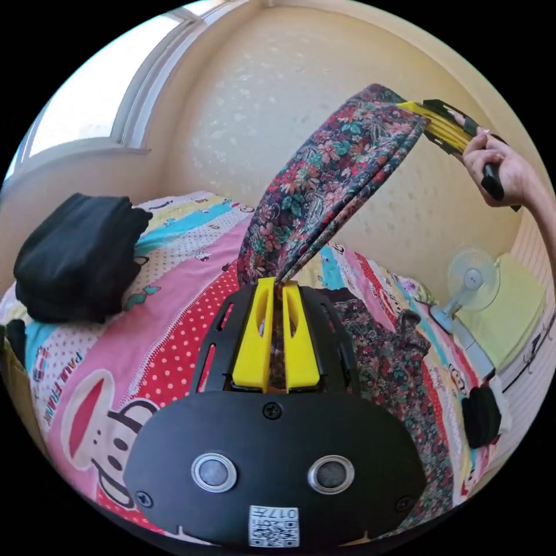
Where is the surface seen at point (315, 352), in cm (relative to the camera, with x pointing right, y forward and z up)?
(1.7, 7.3, -3.3)

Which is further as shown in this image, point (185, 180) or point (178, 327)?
point (185, 180)

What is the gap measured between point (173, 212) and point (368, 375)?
96.9 cm

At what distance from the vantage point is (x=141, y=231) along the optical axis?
0.372m

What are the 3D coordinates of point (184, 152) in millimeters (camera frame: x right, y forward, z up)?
(-752, 889, 1031)

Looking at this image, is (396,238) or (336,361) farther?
(396,238)

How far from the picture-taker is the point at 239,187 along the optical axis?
3.363 feet

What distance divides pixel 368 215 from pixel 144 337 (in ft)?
4.359

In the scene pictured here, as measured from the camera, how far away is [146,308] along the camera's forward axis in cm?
27.3

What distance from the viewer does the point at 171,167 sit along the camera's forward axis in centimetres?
95.0

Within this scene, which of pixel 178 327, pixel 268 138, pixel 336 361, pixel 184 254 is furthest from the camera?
pixel 268 138

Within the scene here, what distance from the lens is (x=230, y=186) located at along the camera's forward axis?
3.364 feet

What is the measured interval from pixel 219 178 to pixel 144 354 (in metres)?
1.213

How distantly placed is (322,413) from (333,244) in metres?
1.135

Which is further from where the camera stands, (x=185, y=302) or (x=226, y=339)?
(x=185, y=302)

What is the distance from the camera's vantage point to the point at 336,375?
2.46 inches

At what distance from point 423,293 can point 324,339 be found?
138.2 cm

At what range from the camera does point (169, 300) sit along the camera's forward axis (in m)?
0.311

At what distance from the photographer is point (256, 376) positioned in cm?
6.2

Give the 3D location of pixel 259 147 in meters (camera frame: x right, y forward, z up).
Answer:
(-0.140, 0.870, 0.916)

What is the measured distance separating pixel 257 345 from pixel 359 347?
0.398m

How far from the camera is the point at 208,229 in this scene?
0.644m

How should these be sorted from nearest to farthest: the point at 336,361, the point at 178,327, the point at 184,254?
the point at 336,361
the point at 178,327
the point at 184,254
